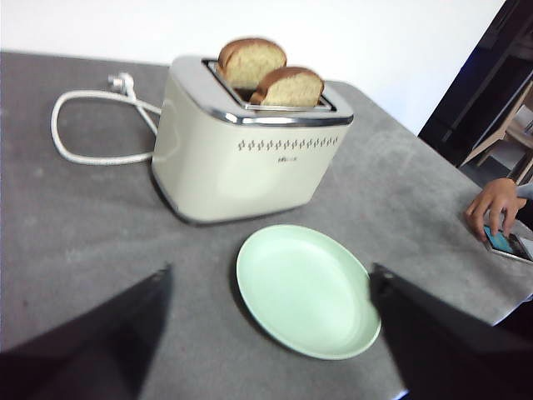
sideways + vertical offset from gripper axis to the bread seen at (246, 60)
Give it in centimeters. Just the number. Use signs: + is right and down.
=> (-3.3, -7.0)
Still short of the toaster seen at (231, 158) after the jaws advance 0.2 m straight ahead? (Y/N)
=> Y
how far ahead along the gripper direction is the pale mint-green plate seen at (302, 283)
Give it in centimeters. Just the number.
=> 31.4
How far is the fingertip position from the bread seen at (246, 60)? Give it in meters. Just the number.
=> 0.410
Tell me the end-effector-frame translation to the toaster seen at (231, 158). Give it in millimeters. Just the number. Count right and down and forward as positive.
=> (-48, 38, 318)
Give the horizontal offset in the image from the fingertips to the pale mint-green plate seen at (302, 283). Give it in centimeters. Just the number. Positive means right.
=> 4.0
